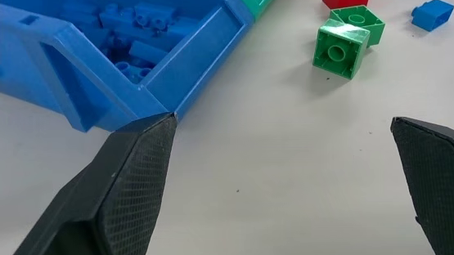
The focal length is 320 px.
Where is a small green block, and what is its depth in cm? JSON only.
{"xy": [342, 42], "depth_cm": 22.0}
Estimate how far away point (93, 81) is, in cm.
15.0
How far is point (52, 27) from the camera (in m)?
0.147
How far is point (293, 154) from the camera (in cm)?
18.3
